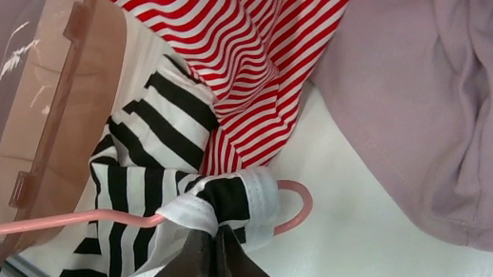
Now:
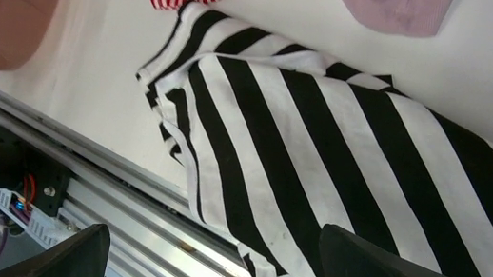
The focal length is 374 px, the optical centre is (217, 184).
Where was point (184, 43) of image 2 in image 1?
hidden
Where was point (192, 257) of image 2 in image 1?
out of view
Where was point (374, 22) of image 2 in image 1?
[437, 231]
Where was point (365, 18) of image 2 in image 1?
[427, 226]
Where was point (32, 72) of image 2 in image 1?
[58, 243]
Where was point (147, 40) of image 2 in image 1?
hidden
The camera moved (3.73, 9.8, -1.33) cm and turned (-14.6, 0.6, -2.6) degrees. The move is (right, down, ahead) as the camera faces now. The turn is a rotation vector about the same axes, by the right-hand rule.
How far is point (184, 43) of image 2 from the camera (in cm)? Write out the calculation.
Match in image 1: hidden, so can't triangulate
Depth ≈ 37.1 cm
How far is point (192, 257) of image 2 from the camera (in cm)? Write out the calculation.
Match in image 1: out of view, so can't triangulate
Depth ≈ 38.2 cm
